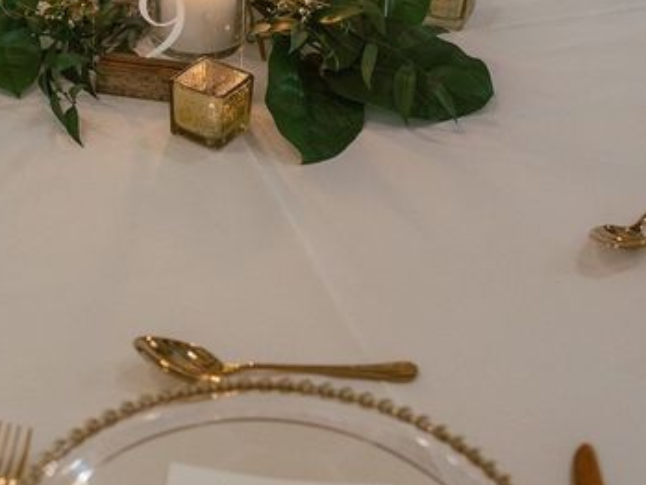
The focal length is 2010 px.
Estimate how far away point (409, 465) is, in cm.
124.7
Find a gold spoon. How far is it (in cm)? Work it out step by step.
Location: (217, 369)
Opposite edges: (136, 350), (413, 376)
Size in the image = √((413 - 136)² + (376 - 350)²) = 278 px
Actual size ≈ 18.4 cm
Distance from the camera = focal length × actual size / size in the image = 2010 × 18.4 / 278 = 133.0 cm
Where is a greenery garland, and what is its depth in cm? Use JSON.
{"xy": [284, 15], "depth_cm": 157.7}
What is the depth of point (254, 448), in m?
1.259
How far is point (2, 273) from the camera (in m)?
1.415
